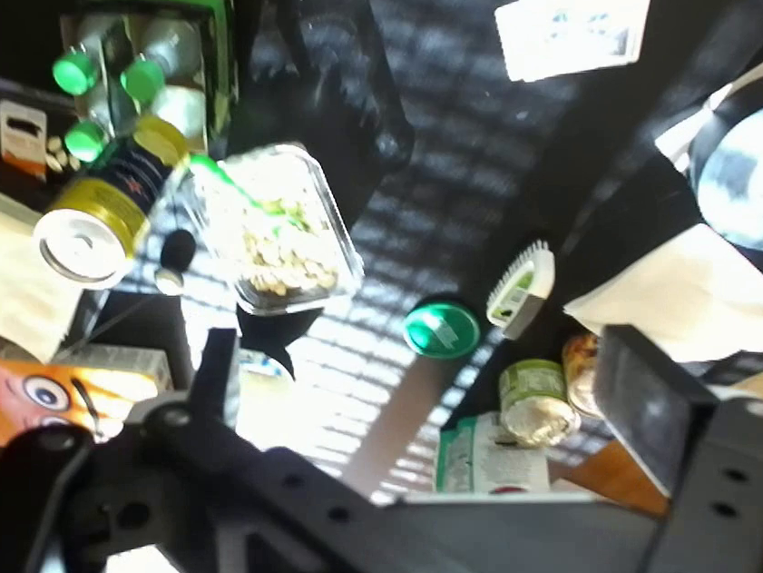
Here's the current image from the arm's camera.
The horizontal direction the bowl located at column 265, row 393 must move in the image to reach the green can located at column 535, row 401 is right.
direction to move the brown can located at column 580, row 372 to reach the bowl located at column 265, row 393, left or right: left
